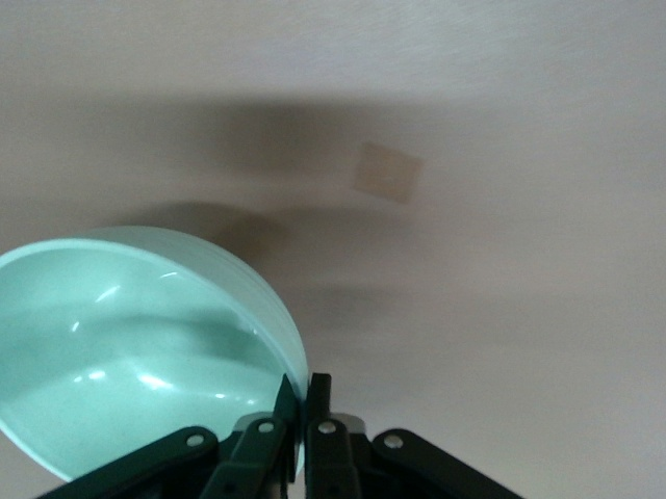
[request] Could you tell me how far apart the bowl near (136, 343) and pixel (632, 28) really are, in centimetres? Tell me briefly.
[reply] The real-world distance between the bowl near (136, 343) and pixel (632, 28) is approximately 25.5 cm.
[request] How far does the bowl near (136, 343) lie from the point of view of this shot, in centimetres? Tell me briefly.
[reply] Measured from the camera, the bowl near (136, 343) is 19.0 cm away.
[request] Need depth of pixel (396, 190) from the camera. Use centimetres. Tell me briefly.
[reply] Pixel (396, 190) appears at a camera distance of 19.6 cm.
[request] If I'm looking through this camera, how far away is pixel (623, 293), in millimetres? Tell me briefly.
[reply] Pixel (623, 293) lies at roughly 213 mm from the camera.
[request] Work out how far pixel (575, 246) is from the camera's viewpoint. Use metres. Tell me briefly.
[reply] The camera sees pixel (575, 246) at a depth of 0.203 m.
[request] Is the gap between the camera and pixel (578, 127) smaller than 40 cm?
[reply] Yes.
